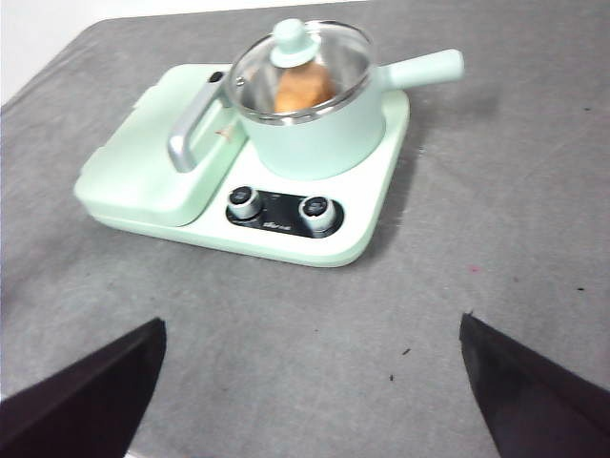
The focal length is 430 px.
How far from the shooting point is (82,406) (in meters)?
0.09

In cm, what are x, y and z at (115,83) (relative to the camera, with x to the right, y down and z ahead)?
(-37.3, -27.3, 81.9)

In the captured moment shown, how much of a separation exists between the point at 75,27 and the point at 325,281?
99.6cm

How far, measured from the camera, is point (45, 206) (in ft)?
2.10

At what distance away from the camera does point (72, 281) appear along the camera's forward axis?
1.758 feet

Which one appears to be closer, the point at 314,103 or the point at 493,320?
the point at 493,320

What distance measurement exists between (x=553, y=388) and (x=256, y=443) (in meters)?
0.34

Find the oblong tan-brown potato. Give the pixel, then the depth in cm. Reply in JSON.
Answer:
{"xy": [303, 88], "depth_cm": 42.9}

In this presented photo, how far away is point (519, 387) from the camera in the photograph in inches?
3.62

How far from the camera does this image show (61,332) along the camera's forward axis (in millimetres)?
491

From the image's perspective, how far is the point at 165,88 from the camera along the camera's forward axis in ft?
1.93

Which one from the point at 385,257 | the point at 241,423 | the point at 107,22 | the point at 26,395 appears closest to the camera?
the point at 26,395

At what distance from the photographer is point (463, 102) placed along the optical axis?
56.3 centimetres

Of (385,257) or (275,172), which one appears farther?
(275,172)

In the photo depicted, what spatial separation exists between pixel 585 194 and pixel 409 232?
17.9 centimetres

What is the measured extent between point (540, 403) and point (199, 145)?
445 millimetres

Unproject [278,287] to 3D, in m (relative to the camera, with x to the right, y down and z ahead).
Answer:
(-0.036, 0.064, 0.458)

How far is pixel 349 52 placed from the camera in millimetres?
460
